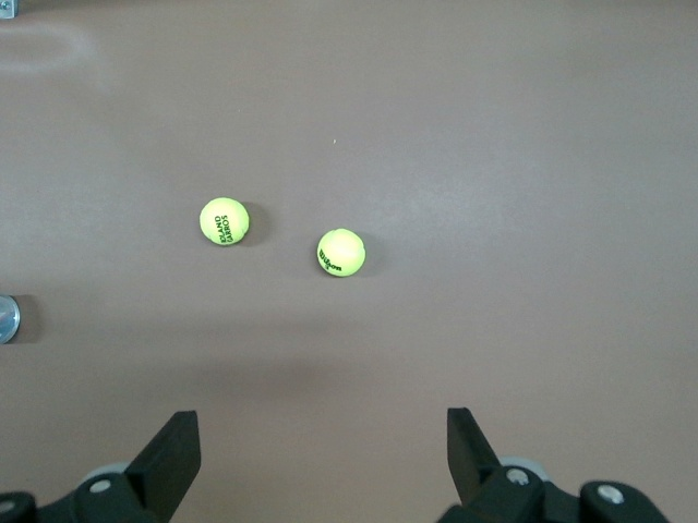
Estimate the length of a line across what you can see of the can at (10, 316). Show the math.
True span ≈ 6.5 cm
Endpoints: (10, 296), (10, 339)
Span in pixels = 339 - 296 = 43 px
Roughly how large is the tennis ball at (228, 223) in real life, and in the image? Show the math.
True span ≈ 6.5 cm
Endpoints: (204, 207), (244, 234)
Span in pixels = √((244 - 204)² + (234 - 207)²) = 48 px
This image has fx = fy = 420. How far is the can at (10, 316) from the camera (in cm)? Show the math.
Depth = focal length × true span / span in pixels = 420 × 6.5 / 43 = 63.5 cm
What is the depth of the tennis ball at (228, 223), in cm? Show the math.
Depth = focal length × true span / span in pixels = 420 × 6.5 / 48 = 56.9 cm
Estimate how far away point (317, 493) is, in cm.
64.9
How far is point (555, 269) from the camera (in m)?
0.633
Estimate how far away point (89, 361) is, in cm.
65.1
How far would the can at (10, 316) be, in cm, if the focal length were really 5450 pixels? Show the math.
Depth = focal length × true span / span in pixels = 5450 × 6.5 / 43 = 823.8 cm
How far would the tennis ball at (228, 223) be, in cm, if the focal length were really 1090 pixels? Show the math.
Depth = focal length × true span / span in pixels = 1090 × 6.5 / 48 = 147.6 cm
